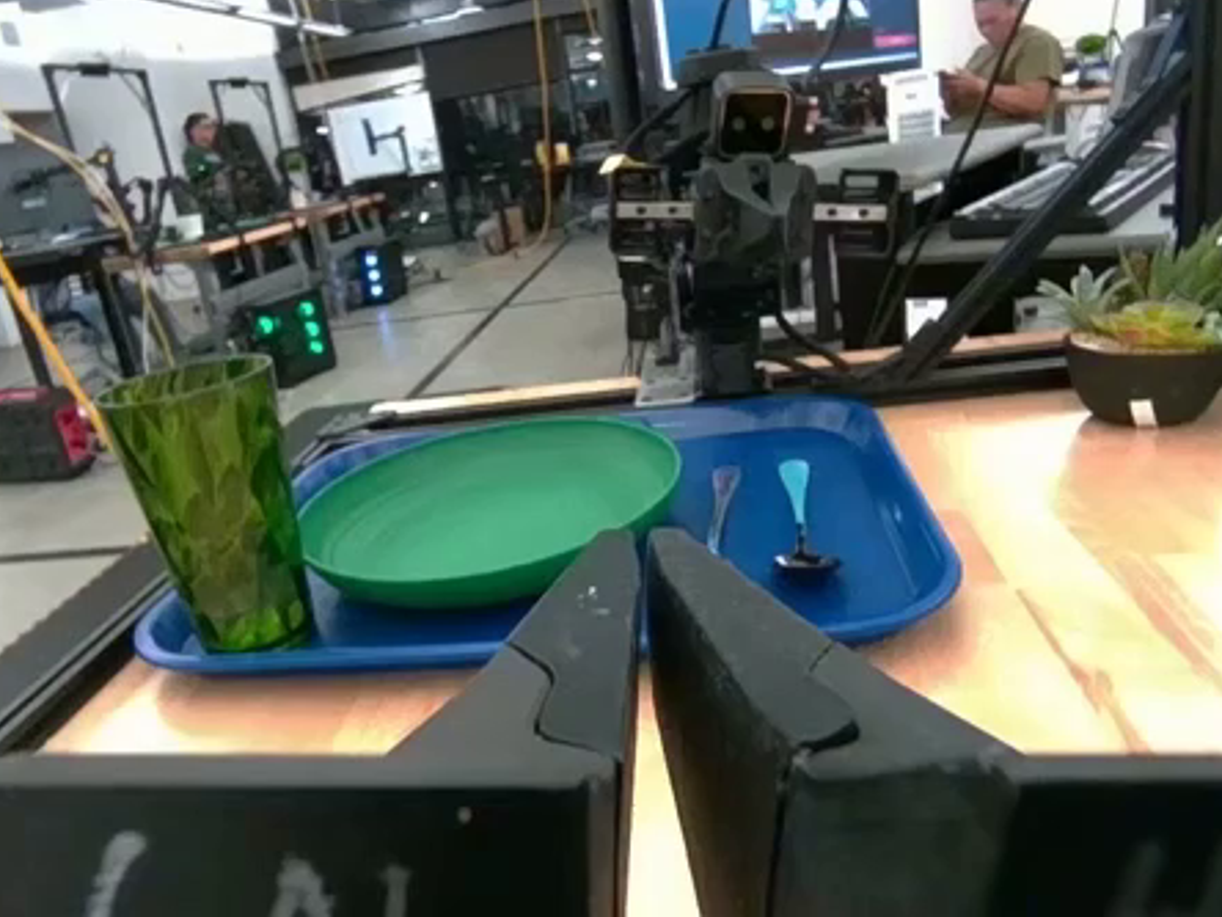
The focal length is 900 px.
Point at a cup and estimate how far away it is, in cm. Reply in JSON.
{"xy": [196, 433], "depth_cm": 44.2}
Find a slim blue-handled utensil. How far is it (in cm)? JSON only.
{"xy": [802, 560], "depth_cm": 48.3}
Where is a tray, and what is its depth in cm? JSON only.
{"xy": [893, 585], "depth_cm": 46.2}
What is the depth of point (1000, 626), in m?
0.416
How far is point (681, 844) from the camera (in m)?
0.320
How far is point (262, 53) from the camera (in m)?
5.699
